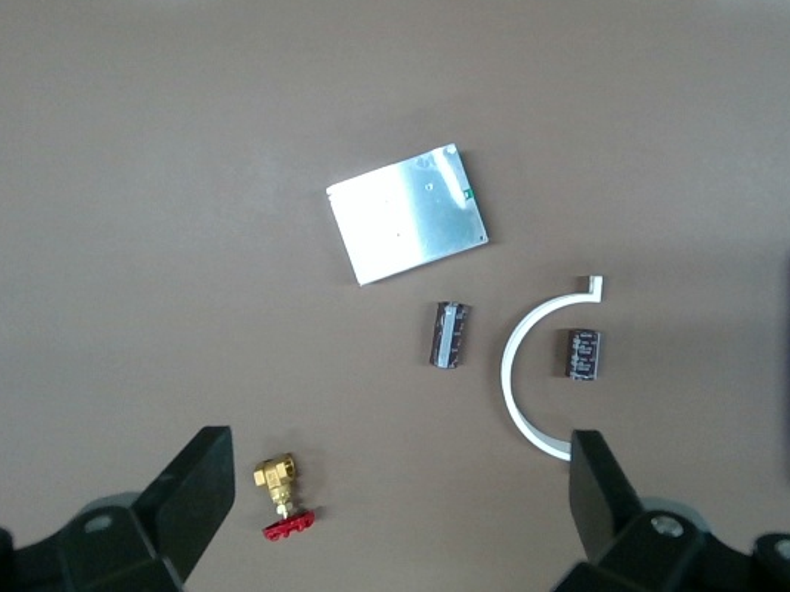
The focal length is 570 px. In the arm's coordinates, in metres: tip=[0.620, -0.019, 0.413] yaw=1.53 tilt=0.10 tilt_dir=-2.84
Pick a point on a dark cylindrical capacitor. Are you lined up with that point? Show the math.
Dark cylindrical capacitor: at (451, 315)
Spot straight below the gripper: (442, 311)
Offset right in the picture ≈ 0.008 m
Offset up in the picture ≈ -0.004 m
Picture right, in the arm's axes = (cos(yaw), sin(yaw)) = (cos(1.53), sin(1.53)) = (0.041, 0.999)
Picture up, in the arm's axes = (-sin(yaw), cos(yaw)) = (-0.999, 0.041)
Move = offset right × picture right + offset up × picture up = 0.008 × (0.041, 0.999) + (-0.004) × (-0.999, 0.041) = (0.004, 0.008) m
New position = tip + move = (0.620, -0.019) + (0.004, 0.008) = (0.624, -0.011) m
Length of the move = √(0.004² + 0.008²) = 0.009 m
Lined up (within 0.02 m)? 0.009 < 0.02, so yes
